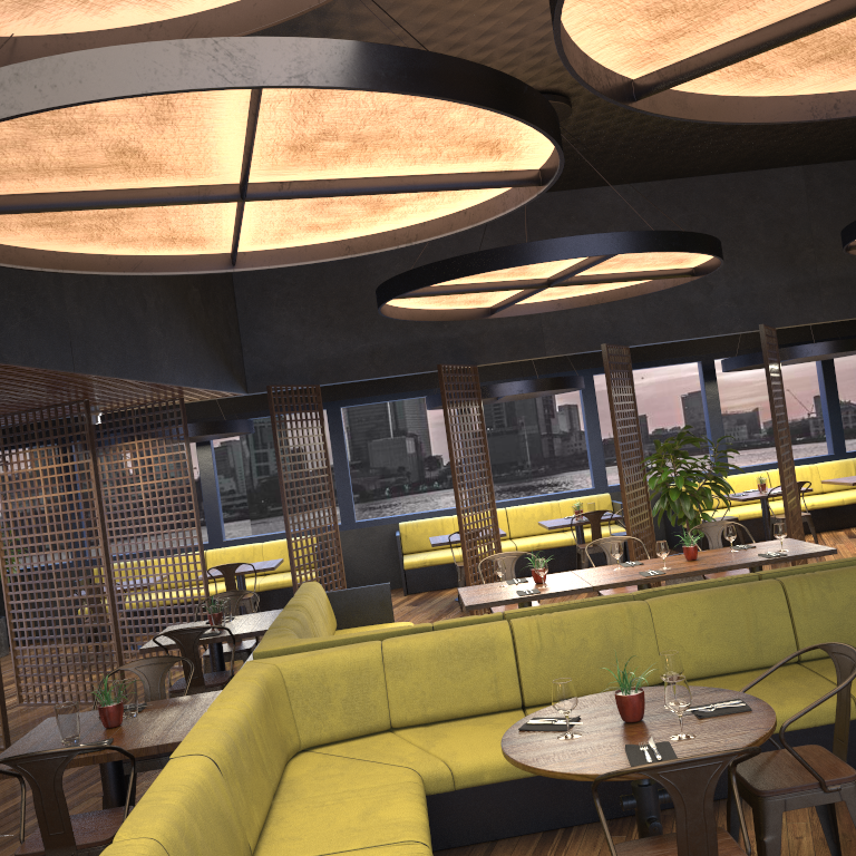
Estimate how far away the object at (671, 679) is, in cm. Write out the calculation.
Opposite edges: (668, 652), (677, 707)
True span: about 21.3 cm
Span in the image = sqrt((677 - 668)^2 + (707 - 652)^2) = 56 px
Focal length: about 990 px
Depth = focal length * true span / span in the image = 990 * 21.3 / 56 = 376.6 cm
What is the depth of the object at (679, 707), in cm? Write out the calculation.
Opposite edges: (676, 672), (680, 740)
True span: about 23.6 cm
Span in the image = sqrt((680 - 676)^2 + (740 - 672)^2) = 68 px
Depth = focal length * true span / span in the image = 990 * 23.6 / 68 = 343.6 cm
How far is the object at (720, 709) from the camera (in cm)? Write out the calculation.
Opposite edges: (693, 713), (747, 704)
True span: about 20.6 cm
Span in the image = sqrt((747 - 693)^2 + (713 - 704)^2) = 55 px
Depth = focal length * true span / span in the image = 990 * 20.6 / 55 = 370.8 cm
